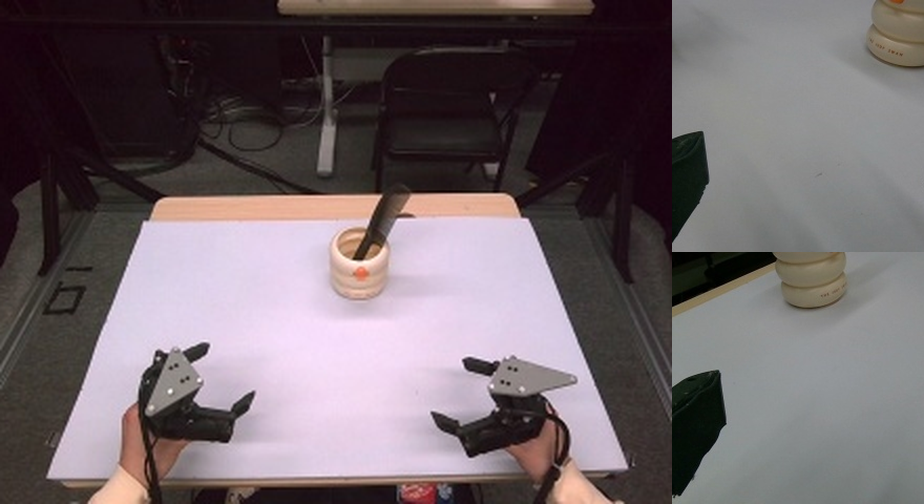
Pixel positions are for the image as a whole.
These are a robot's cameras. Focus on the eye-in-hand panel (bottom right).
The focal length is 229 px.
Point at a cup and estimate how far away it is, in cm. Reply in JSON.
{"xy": [810, 280], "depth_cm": 30.3}
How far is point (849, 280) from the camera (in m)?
0.393
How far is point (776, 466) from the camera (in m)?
0.176
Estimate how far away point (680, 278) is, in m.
1.468
